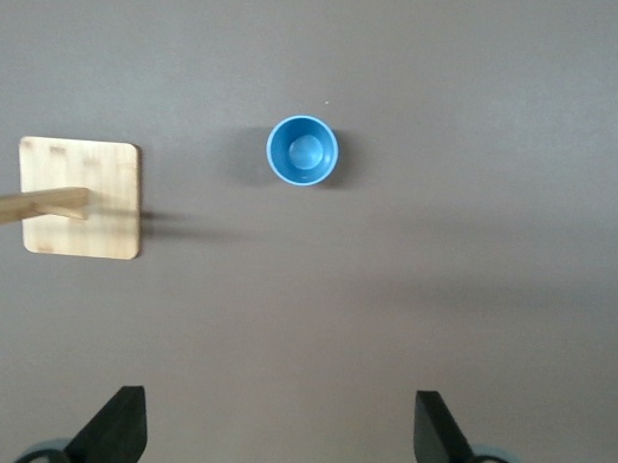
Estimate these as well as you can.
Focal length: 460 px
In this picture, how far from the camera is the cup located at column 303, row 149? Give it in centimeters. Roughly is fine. 61 centimeters
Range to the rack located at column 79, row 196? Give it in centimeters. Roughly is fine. 60 centimeters
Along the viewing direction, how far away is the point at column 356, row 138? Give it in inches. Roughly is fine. 24 inches
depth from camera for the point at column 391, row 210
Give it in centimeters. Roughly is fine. 63 centimeters
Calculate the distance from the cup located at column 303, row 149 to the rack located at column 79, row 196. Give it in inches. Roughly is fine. 12 inches
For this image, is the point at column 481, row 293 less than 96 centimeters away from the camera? yep
